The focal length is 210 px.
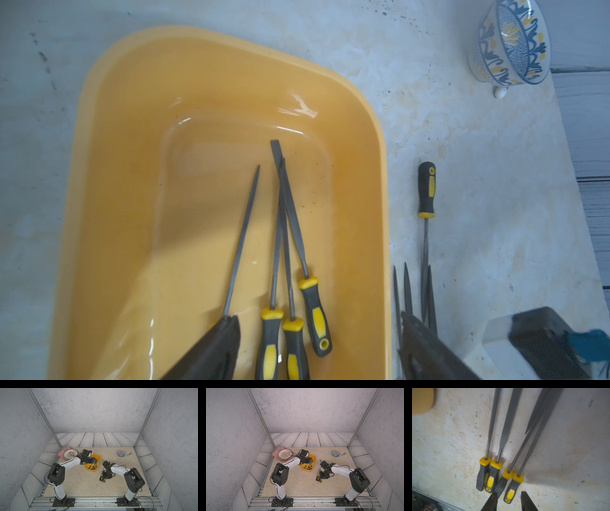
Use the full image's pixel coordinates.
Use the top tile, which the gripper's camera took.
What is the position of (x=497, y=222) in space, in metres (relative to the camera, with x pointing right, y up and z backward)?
(0.269, -0.032, -0.307)

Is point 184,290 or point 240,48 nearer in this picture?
point 240,48

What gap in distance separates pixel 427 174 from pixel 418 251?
0.08 m

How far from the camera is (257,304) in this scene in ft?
0.54

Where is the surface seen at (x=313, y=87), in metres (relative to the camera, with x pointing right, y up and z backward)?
(0.002, 0.073, -0.149)

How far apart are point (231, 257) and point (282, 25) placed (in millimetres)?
201

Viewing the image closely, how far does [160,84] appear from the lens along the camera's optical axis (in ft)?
0.41

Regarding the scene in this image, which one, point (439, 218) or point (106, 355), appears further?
point (439, 218)

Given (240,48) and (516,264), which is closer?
(240,48)

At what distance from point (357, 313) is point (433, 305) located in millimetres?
133

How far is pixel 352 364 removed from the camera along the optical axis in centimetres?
15.9

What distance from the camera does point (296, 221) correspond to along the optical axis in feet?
0.59

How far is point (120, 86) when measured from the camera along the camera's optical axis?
0.10 m

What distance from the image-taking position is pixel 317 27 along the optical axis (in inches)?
8.47

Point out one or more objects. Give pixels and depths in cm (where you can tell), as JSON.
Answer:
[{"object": "blue patterned bowl", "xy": [511, 42]}, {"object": "yellow storage box", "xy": [99, 82], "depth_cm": 9.1}]

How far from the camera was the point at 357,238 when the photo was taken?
165 millimetres

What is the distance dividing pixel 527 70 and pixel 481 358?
0.37m

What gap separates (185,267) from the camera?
0.15 m
